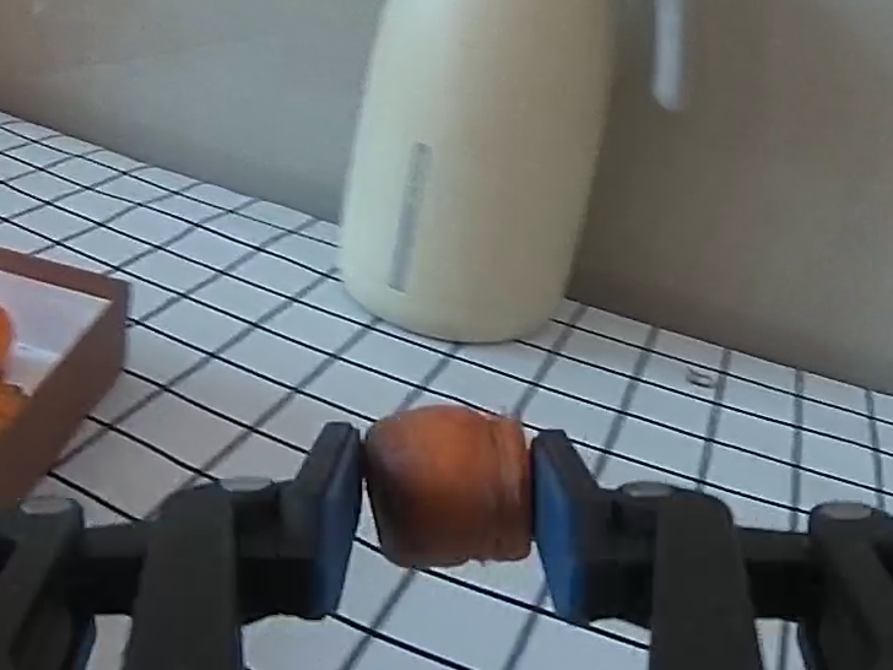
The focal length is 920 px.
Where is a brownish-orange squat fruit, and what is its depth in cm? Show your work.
Location: (452, 486)
Edges: (445, 404), (452, 565)
Span in pixels = √((452 − 445)² + (565 − 404)²) = 161 px
Real span ≈ 2.5 cm
Distance = focal length × real span / span in pixels = 920 × 2.5 / 161 = 14.3 cm
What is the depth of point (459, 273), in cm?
47.6
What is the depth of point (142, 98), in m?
0.69
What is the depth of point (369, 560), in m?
0.32
